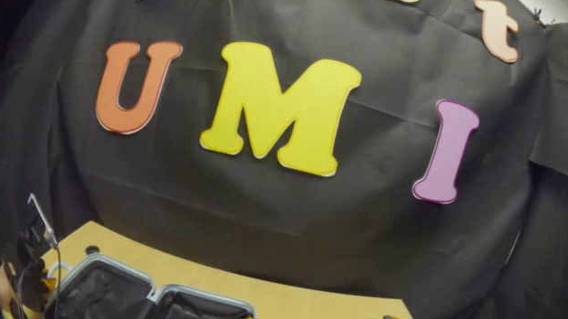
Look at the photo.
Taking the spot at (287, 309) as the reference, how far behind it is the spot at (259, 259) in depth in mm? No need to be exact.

Around 114 mm

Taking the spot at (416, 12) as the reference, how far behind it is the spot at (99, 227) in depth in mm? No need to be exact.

Around 163 mm

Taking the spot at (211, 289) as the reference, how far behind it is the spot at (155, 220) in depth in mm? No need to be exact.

Around 127 mm

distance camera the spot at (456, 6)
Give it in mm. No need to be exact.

Around 649 mm

